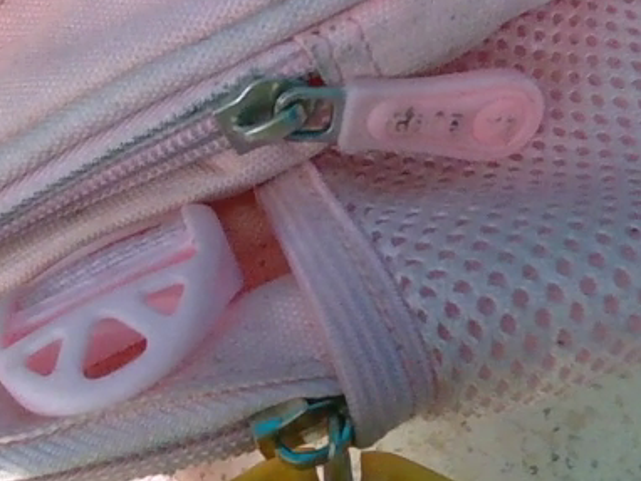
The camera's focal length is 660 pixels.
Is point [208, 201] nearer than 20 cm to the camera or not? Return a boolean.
True
